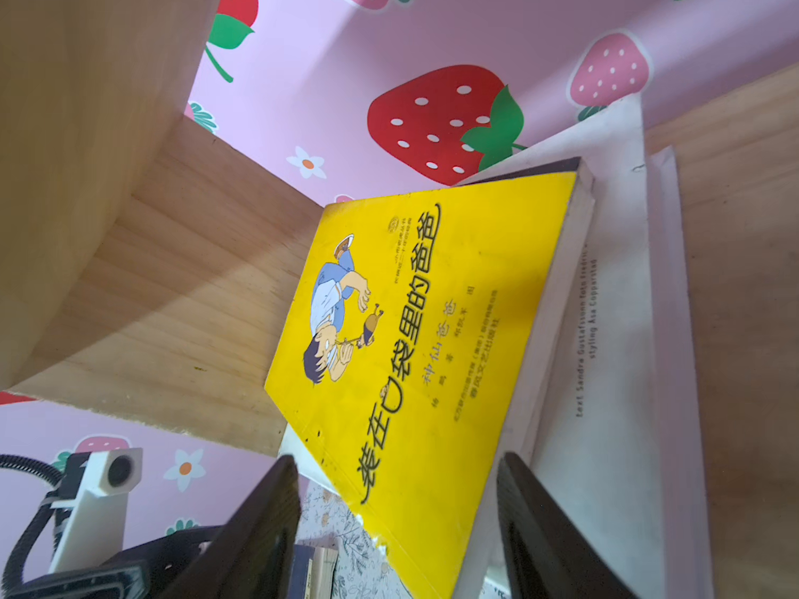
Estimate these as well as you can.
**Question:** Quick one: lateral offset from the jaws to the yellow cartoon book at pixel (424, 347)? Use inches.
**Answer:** Right 0.5 inches.

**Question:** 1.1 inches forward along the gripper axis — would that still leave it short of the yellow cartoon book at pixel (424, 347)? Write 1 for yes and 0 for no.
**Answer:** 1

